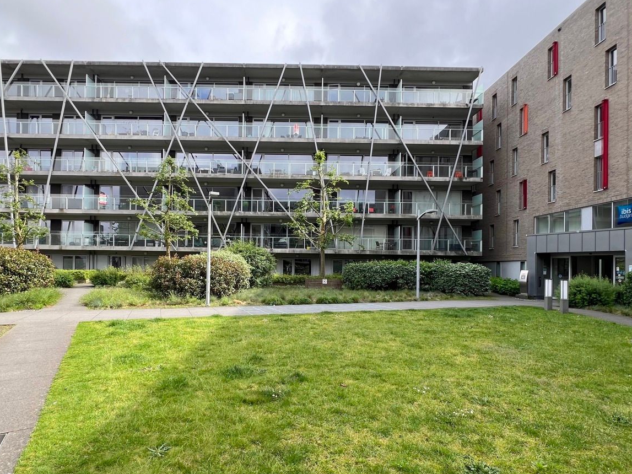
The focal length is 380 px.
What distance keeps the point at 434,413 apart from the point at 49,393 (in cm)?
483

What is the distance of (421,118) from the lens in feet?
108

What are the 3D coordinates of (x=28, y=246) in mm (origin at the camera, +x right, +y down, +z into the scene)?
(-21767, 727, 27258)

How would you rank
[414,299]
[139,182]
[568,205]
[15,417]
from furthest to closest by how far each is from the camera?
1. [139,182]
2. [568,205]
3. [414,299]
4. [15,417]

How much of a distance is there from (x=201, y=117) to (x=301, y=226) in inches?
506

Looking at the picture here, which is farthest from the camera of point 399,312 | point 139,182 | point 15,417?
point 139,182

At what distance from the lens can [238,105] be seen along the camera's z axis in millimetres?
29971

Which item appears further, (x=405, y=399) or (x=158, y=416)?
(x=405, y=399)

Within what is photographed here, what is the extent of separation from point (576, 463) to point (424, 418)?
4.42ft

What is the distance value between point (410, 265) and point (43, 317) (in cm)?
1821

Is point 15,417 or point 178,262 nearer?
point 15,417

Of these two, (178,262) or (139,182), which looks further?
(139,182)

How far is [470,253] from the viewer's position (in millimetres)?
29933

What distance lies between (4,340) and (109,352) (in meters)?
3.29

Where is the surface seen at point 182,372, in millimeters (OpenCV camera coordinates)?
(-2080, 2106, 5592)

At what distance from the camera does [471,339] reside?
8.47 meters

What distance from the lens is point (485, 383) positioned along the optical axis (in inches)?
212

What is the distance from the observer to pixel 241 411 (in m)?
4.16

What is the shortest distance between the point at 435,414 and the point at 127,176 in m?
29.6

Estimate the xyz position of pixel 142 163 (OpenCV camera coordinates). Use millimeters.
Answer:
(-13649, -5685, 29262)

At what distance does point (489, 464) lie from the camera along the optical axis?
10.6ft

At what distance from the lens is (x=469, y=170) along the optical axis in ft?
106

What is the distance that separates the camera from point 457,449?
137 inches
